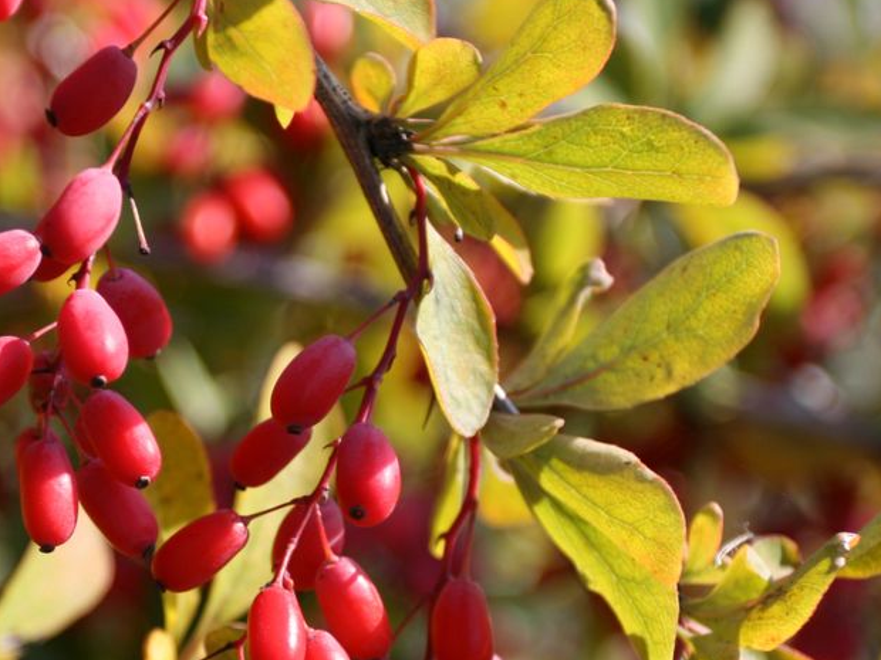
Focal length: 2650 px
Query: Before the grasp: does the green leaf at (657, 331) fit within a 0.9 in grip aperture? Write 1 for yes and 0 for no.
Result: 1
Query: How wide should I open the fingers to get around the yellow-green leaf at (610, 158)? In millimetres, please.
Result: Roughly 8 mm.
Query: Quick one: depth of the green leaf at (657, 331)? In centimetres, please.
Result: The depth is 22.8 cm.
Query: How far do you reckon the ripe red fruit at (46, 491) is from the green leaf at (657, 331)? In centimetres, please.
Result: Straight line: 5.5 cm.
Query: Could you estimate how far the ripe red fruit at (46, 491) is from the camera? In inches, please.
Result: Roughly 8.5 in.
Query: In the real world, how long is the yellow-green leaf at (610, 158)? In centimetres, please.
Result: It comes to about 2.6 cm.
